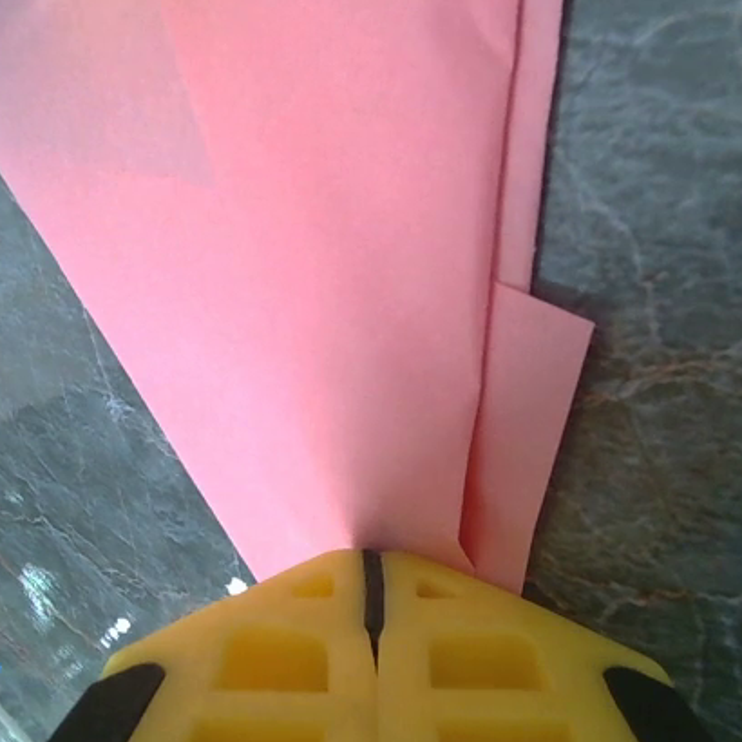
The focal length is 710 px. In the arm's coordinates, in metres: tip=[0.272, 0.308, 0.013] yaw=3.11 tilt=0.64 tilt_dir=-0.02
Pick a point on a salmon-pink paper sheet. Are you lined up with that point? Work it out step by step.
Salmon-pink paper sheet: pixel (259, 109)
Where the gripper would land, going straight down: (390, 584)
Error right in the picture ~ -0.017 m
Error up in the picture ~ 0.059 m
Picture right, in the arm's axes = (cos(yaw), sin(yaw)) = (cos(3.11), sin(3.11)) = (-1.000, 0.032)
Picture up, in the arm's axes = (-sin(yaw), cos(yaw)) = (-0.032, -1.000)
Move = error right * picture right + error up * picture up = -0.017 * (-1.000, 0.032) + 0.059 * (-0.032, -1.000) = (0.015, -0.060) m
New position = tip + move = (0.272, 0.308) + (0.015, -0.060) = (0.287, 0.248) m
Length of the move = sqrt(0.015**2 + (-0.060)**2) = 0.062 m
Lined up (within 0.02 m)? 0.062 >= 0.02, so no
